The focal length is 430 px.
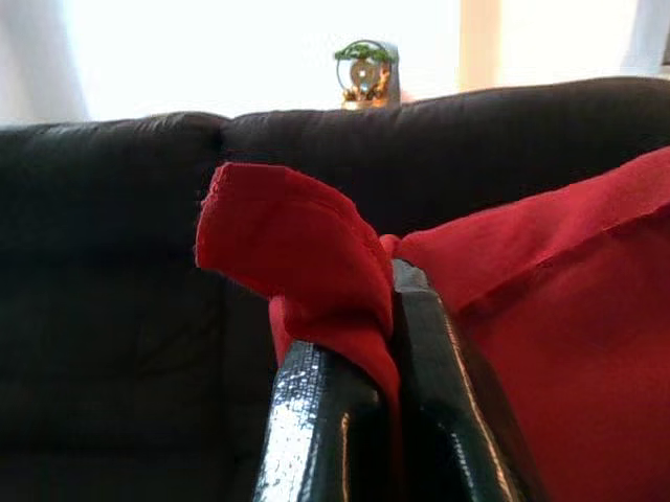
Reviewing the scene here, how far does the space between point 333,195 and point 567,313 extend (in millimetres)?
63

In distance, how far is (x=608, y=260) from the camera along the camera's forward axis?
0.319ft

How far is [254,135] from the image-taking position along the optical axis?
1.820ft

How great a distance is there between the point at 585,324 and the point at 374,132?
17.44 inches

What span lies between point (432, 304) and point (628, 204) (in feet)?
0.215

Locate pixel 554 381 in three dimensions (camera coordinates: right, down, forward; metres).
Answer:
(0.045, 0.028, 0.089)

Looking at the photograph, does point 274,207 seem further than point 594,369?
No

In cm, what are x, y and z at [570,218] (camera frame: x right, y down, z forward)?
(5.8, -0.8, 10.6)

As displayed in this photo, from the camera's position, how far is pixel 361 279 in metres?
0.065

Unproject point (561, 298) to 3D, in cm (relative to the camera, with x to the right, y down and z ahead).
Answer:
(5.1, 1.1, 9.6)

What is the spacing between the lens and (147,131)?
0.568m

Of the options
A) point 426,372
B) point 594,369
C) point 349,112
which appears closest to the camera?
point 426,372

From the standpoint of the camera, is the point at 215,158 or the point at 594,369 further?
the point at 215,158

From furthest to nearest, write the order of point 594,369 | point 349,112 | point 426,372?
point 349,112, point 594,369, point 426,372

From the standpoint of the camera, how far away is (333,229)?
0.065m

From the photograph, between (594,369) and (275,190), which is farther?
(594,369)

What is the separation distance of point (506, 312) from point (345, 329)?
5.2cm

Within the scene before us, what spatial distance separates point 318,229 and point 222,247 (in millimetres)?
14

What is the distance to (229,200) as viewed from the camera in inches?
2.46

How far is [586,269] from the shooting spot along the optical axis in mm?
98

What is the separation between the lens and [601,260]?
0.098 m

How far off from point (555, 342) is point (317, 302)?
60 mm

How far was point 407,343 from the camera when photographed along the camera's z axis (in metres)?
0.062
